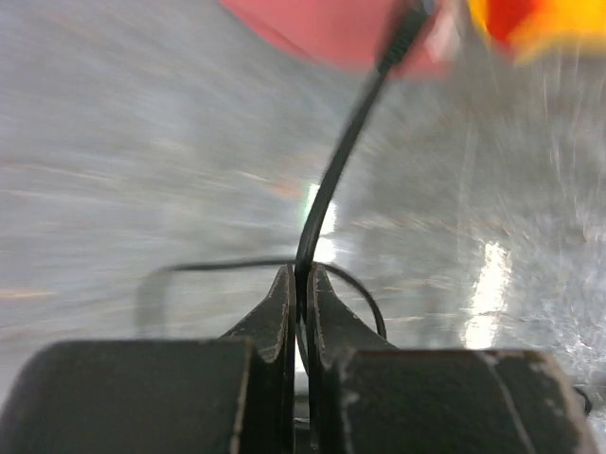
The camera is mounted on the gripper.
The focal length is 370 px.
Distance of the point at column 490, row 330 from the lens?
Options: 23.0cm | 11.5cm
23.0cm
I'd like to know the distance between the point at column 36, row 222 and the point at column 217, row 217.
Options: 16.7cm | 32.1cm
16.7cm
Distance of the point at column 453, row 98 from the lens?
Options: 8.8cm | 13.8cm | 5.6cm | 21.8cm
21.8cm
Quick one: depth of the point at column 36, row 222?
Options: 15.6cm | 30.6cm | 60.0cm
30.6cm
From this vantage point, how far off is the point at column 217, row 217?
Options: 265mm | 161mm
265mm
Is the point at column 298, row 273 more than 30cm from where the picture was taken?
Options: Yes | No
No
